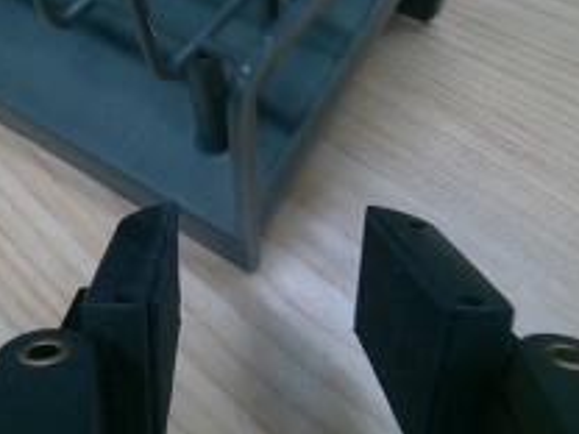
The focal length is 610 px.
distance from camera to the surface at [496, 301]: 76 millimetres
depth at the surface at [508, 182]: 150 millimetres
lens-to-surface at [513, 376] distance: 74 millimetres
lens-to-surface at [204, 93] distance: 117 millimetres
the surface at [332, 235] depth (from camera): 143 millimetres
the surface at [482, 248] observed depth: 141 millimetres
